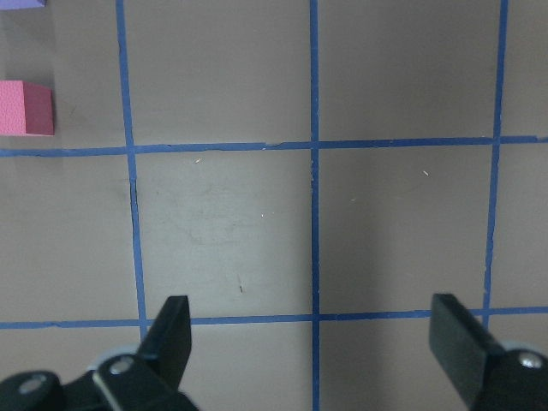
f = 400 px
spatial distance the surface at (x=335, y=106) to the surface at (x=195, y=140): 187 millimeters.
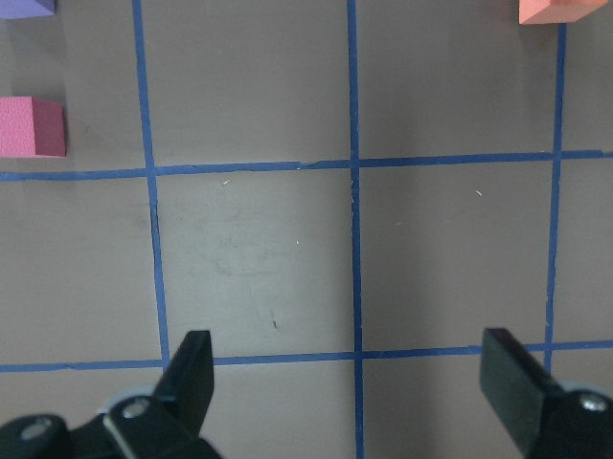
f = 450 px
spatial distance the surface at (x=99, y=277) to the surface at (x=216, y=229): 157 millimeters.
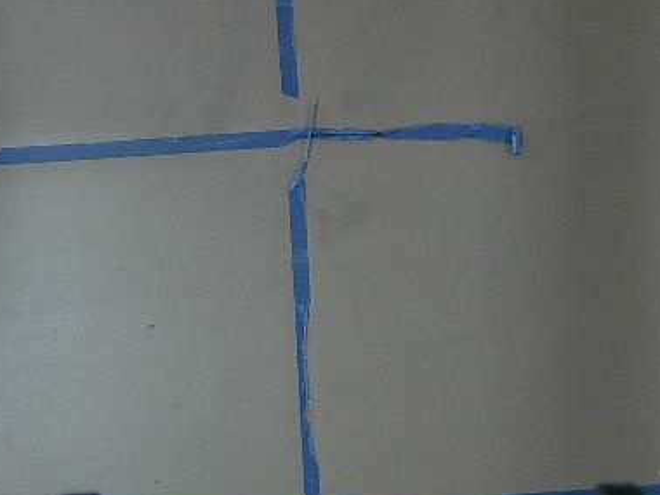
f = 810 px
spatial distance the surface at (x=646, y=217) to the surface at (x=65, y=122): 354 millimeters.
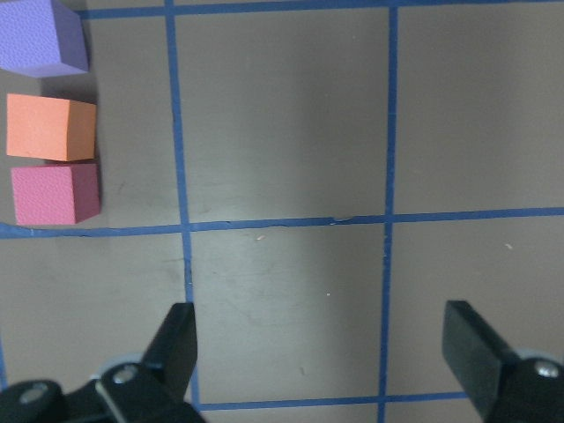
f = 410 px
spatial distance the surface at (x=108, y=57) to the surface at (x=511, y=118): 457 millimeters.
